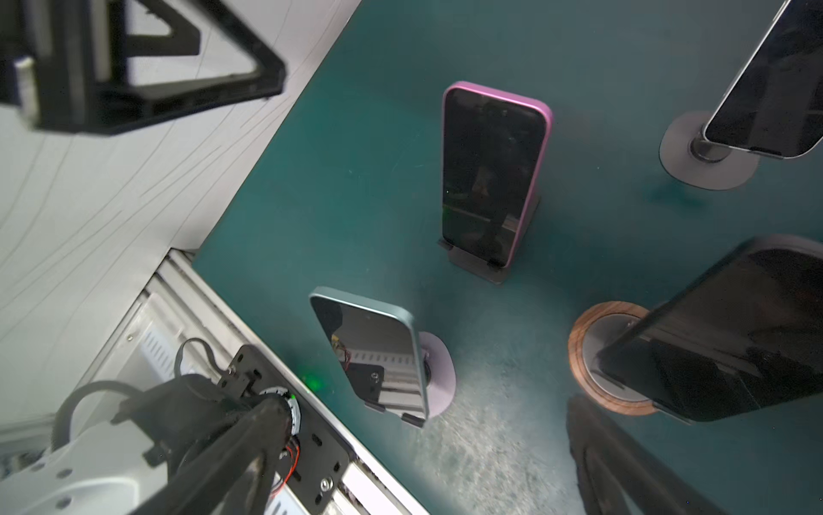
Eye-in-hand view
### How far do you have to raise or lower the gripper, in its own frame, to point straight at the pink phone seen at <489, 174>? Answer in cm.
3.8 up

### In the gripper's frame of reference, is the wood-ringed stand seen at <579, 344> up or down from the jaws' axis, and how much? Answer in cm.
11.4 down

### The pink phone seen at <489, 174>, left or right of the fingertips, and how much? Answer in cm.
5.0 to the right

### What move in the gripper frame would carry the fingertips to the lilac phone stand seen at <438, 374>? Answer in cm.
1.8 to the right, 16.5 down, 15.9 forward

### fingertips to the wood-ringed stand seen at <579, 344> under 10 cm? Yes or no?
no

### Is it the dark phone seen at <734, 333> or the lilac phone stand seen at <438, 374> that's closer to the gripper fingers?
dark phone

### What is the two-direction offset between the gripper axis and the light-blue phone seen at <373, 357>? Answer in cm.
3.3 to the left, 6.6 down

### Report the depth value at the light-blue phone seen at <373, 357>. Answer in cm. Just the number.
20.1

